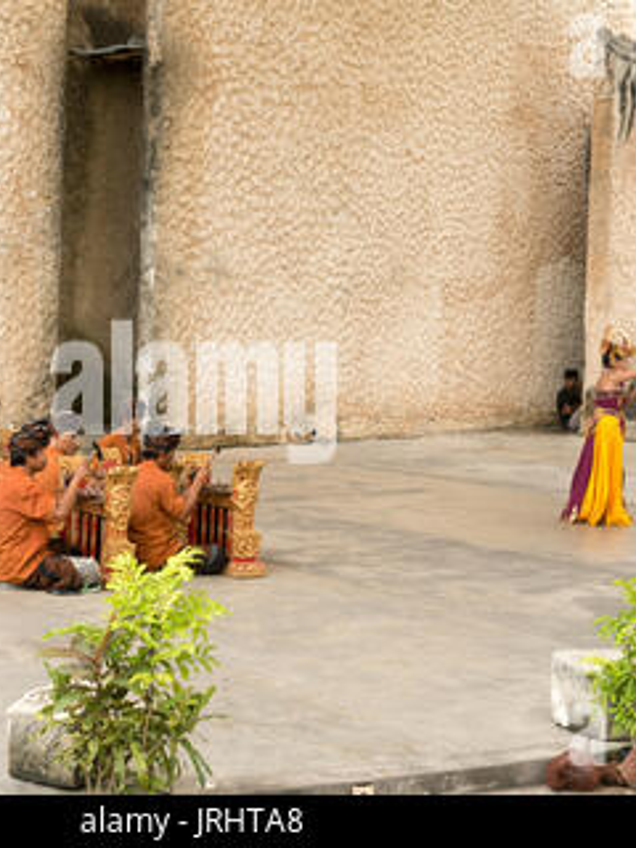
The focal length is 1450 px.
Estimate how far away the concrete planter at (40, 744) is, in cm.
499.6
